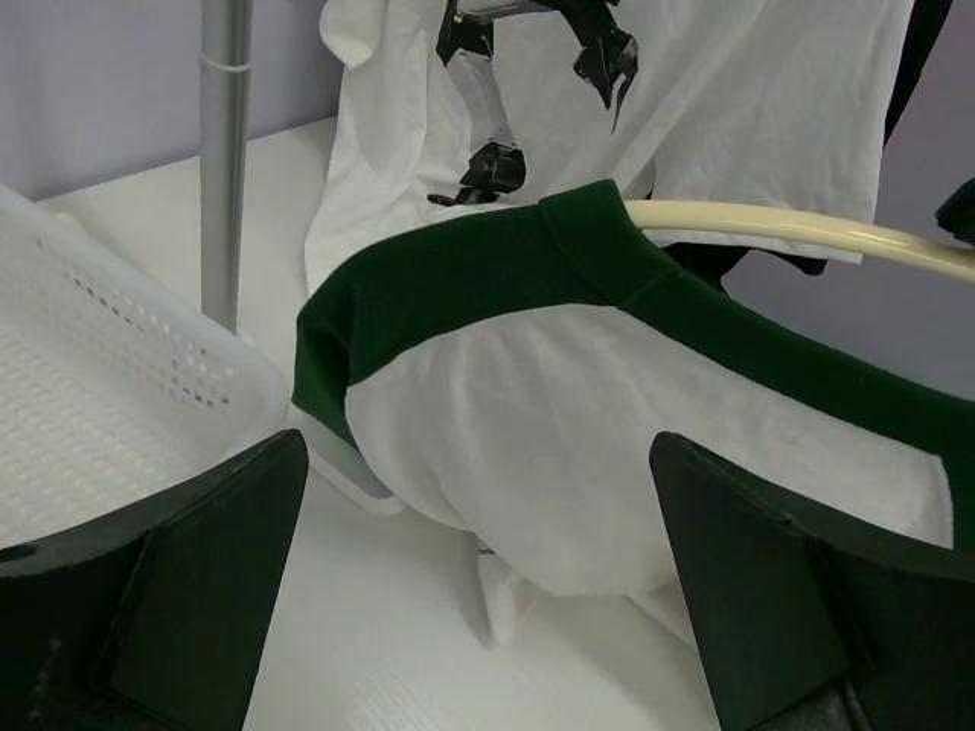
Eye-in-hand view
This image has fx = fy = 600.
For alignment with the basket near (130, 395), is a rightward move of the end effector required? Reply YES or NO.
NO
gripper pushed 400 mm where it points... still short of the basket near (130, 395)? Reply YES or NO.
NO
